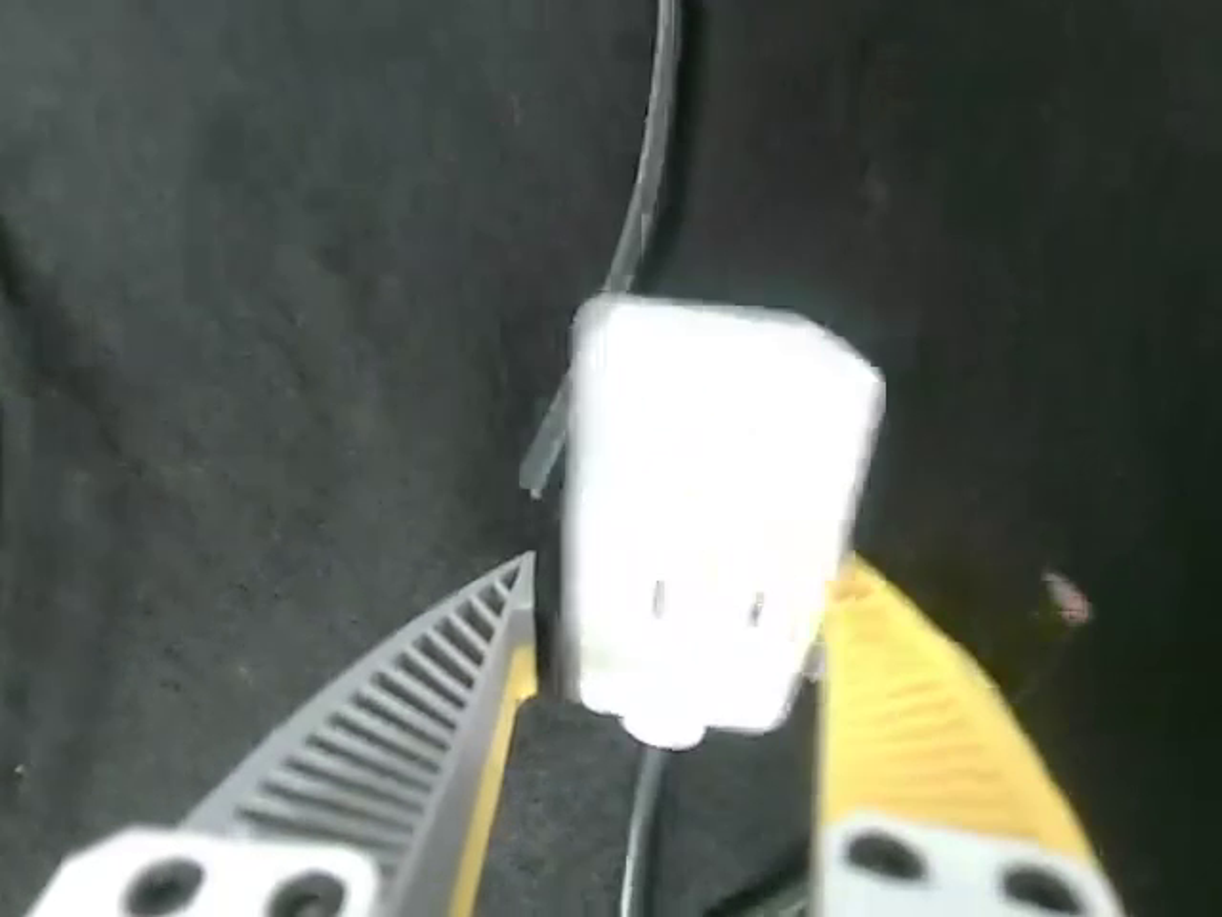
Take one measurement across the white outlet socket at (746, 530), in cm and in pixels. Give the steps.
Real size ≈ 3.6 cm
Edges: (562, 514), (849, 540)
Size in the image = √((849 - 562)² + (540 - 514)²) = 288 px
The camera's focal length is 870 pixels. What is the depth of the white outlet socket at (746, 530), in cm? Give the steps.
Distance from the camera = focal length × real size / size in the image = 870 × 3.6 / 288 = 10.9 cm
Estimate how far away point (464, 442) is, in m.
0.12
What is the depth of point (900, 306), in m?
0.12
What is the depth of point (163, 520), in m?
0.13
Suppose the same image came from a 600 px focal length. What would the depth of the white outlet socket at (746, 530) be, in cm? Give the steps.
Distance from the camera = focal length × real size / size in the image = 600 × 3.6 / 288 = 7.5 cm
